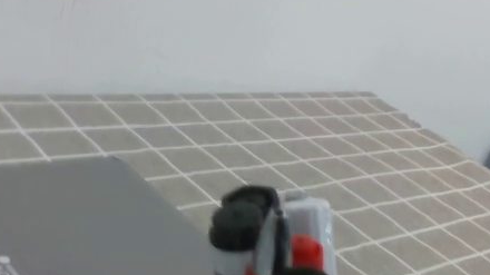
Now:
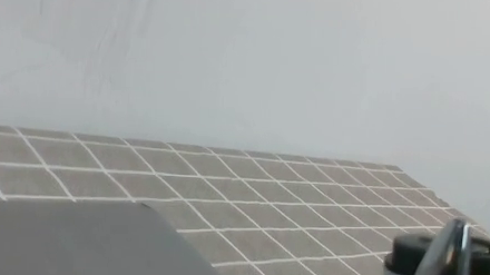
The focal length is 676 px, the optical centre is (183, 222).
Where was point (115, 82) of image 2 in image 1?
[81, 43]
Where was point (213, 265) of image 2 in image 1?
[178, 208]
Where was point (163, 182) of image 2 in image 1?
[134, 133]
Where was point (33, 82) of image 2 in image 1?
[4, 51]
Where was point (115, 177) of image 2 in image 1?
[87, 134]
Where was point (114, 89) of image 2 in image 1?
[81, 49]
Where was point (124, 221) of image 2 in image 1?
[95, 175]
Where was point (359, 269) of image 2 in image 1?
[320, 198]
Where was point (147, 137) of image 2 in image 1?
[119, 90]
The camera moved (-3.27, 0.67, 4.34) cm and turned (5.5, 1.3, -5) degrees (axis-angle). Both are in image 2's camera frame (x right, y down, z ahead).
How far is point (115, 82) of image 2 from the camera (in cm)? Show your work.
Same point in image 1: (81, 43)
Lens distortion: small
Corrected for the turn = (81, 43) rotated by (-5.5, -1.3, 5) degrees = (81, 102)
Parallax in x = 81 - 115 = -34 px
Pixels from centre = 81 - 183 = -102 px
Depth = (focal length * move right - pixels from centre * move ahead) / parallax = (676 * (-3.27) - (-102) * 4.34) / (-34) = (-2210.52 - (-442.68)) / (-34) = -1767.84 / (-34) = 52.0 cm
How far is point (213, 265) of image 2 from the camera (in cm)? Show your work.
Same point in image 1: (178, 208)
Lens distortion: small
Corrected for the turn = (178, 208) rotated by (-5.5, -1.3, 5) degrees = (161, 272)
Parallax in x = 161 - 213 = -52 px
Pixels from centre = 161 - 183 = -22 px
Depth = (focal length * move right - pixels from centre * move ahead) / parallax = (676 * (-3.27) - (-22) * 4.34) / (-52) = (-2210.52 - (-95.48)) / (-52) = -2115.04 / (-52) = 40.7 cm
